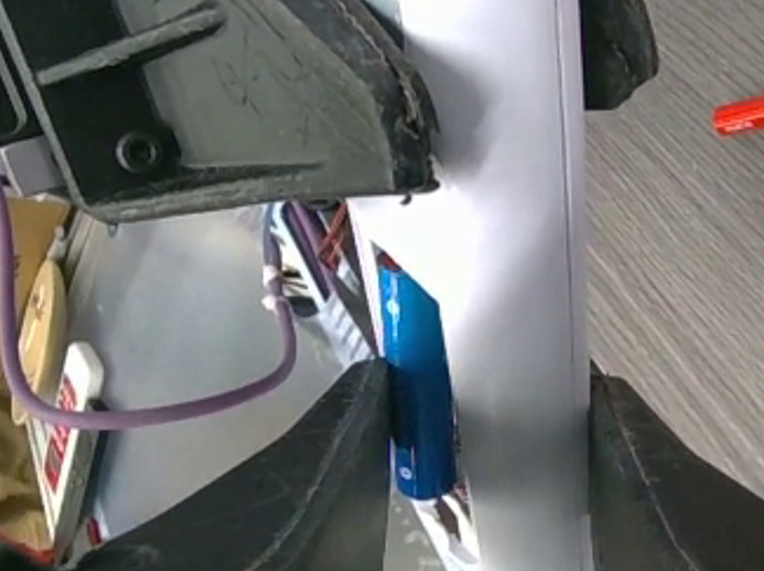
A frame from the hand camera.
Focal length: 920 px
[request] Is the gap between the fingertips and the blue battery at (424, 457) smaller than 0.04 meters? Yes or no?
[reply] Yes
